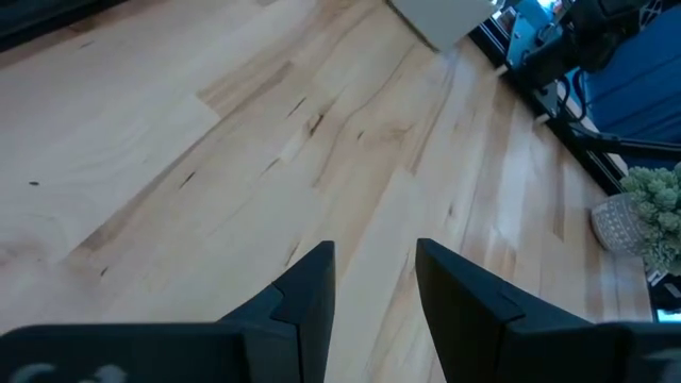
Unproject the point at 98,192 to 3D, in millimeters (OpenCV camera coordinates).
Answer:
(-127, -2, 176)

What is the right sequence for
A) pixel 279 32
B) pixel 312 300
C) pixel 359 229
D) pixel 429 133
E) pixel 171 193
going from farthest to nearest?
pixel 429 133 → pixel 279 32 → pixel 359 229 → pixel 171 193 → pixel 312 300

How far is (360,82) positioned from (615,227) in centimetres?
43.8

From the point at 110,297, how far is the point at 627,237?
60.8cm

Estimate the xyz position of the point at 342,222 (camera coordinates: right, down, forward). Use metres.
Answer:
(-0.001, 0.021, 0.266)

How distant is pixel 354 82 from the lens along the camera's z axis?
33.9 centimetres

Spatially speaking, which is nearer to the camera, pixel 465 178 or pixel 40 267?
pixel 40 267

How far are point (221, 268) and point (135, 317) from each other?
48 mm

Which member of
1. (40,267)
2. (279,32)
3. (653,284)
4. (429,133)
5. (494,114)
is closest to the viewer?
(40,267)

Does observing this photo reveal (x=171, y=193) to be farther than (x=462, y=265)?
Yes

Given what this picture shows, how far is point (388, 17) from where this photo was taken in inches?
16.86

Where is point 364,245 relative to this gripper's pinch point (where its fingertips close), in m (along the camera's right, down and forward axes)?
(0.006, 0.020, 0.162)

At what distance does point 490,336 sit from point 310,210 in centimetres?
19.6

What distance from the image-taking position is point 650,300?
0.66m

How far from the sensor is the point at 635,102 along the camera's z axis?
10.832 feet

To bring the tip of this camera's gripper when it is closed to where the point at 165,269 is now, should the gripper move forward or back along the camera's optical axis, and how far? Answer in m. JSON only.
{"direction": "forward", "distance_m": 0.073}

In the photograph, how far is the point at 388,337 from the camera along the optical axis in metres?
0.25

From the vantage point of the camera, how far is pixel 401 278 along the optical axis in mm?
283

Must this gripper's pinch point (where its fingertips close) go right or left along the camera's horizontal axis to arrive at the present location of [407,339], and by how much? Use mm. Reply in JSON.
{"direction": "right", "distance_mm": 38}

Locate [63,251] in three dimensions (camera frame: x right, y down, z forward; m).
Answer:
(-0.131, 0.026, 0.159)

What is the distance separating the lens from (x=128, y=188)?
0.608ft

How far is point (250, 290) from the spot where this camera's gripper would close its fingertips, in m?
0.12

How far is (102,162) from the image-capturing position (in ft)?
0.60

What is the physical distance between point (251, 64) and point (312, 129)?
68 mm

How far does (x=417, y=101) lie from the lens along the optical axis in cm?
39.8

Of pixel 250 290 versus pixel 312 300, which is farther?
pixel 250 290

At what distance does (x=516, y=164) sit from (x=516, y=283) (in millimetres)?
197
